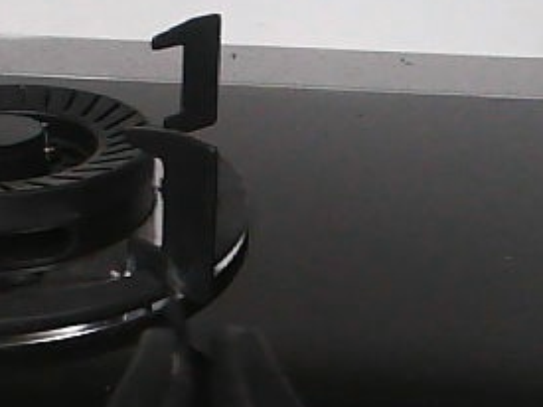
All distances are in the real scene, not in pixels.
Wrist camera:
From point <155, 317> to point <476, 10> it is 14.5 inches.
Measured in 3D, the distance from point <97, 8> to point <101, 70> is 2.6 inches.
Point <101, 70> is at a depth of 21.3 inches.
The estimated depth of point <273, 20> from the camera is 23.3 inches.
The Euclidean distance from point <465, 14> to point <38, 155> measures 13.3 inches.
